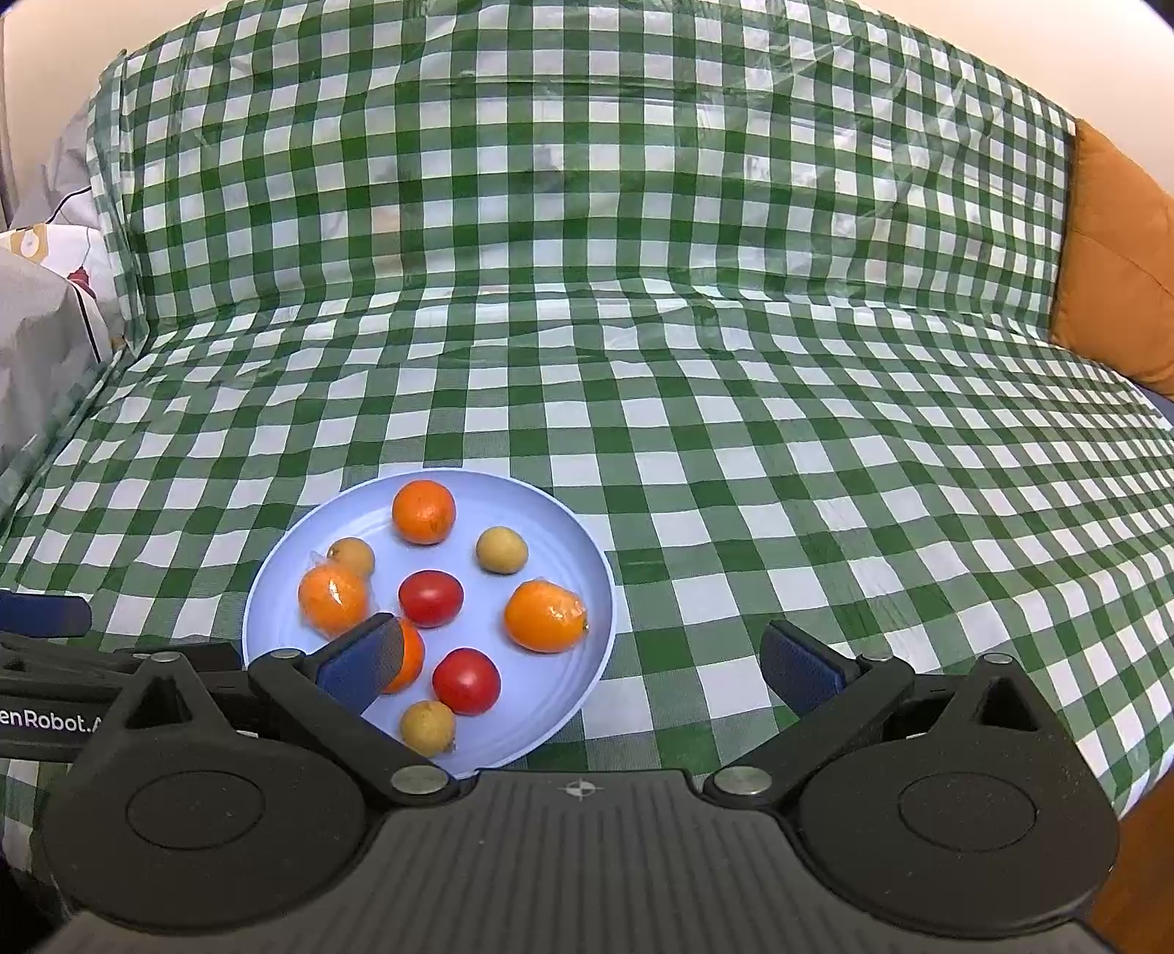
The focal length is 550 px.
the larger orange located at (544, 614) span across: 1.6 inches
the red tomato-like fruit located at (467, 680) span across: 1.2 inches
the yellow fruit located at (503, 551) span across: 1.1 inches
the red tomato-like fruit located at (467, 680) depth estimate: 9.2 inches
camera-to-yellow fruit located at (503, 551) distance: 11.7 inches
